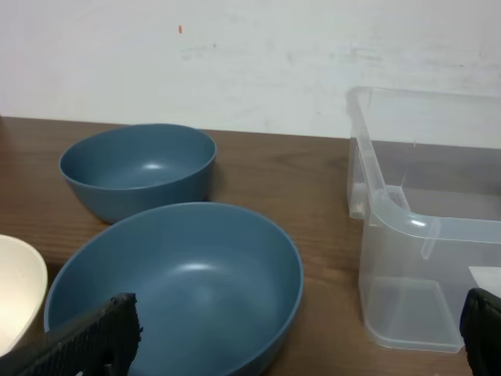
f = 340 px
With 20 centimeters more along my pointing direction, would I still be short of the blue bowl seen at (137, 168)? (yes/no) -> yes
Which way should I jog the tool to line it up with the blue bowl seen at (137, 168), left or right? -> Confirmed: left.
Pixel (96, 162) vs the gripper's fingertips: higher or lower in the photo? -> Pixel (96, 162) is higher in the photo.
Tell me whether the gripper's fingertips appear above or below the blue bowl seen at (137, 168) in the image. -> In the image, the gripper's fingertips are below the blue bowl seen at (137, 168).
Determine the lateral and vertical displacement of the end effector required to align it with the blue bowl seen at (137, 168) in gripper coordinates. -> Move the gripper 21.4 centimeters left and 10.6 centimeters down.
